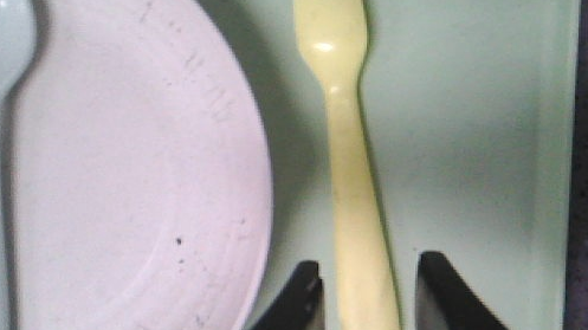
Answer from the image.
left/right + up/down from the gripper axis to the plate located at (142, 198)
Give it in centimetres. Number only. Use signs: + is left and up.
(8.7, -2.5)
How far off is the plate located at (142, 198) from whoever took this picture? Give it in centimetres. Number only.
21.8
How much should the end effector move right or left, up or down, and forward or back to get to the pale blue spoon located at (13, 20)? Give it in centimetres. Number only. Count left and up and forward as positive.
(13.1, 3.8, 11.4)
